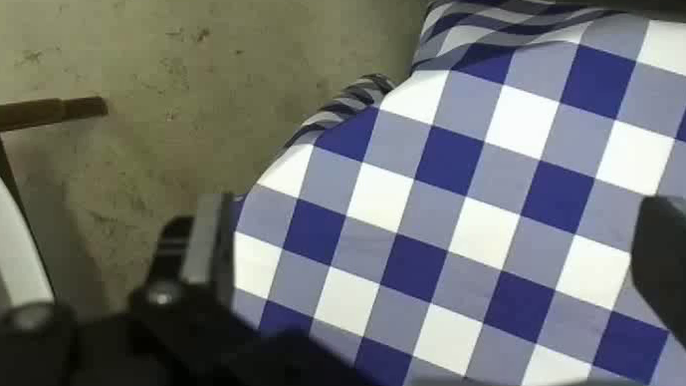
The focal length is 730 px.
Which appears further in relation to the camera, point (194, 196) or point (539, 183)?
point (194, 196)

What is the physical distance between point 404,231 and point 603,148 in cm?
15.6

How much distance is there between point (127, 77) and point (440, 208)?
1017 millimetres

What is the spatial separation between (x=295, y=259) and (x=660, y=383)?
0.923 feet

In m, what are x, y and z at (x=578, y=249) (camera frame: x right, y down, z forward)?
(0.171, 0.041, 0.550)

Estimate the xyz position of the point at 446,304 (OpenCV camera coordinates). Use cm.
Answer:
(7.8, 8.5, 57.3)

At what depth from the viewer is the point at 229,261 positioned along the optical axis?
0.460 feet

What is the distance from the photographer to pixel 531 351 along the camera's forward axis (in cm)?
56.8

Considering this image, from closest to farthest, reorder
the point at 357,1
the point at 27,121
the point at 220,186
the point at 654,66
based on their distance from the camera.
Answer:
the point at 654,66
the point at 27,121
the point at 357,1
the point at 220,186

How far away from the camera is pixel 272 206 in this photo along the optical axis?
587 millimetres

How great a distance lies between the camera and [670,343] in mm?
550

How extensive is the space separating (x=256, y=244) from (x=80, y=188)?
3.248 feet

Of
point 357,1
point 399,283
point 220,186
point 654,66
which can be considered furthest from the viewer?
point 220,186

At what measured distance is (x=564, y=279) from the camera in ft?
1.822

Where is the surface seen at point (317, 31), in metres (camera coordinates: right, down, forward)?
(-0.048, -0.299, 1.334)

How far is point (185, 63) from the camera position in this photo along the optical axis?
54.71 inches

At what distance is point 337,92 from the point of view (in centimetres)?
134.8

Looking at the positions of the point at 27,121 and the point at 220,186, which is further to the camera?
the point at 220,186

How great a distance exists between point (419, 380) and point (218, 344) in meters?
0.500

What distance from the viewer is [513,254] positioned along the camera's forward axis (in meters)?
0.559

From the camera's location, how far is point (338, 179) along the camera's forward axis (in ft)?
1.884

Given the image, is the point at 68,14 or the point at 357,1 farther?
the point at 68,14
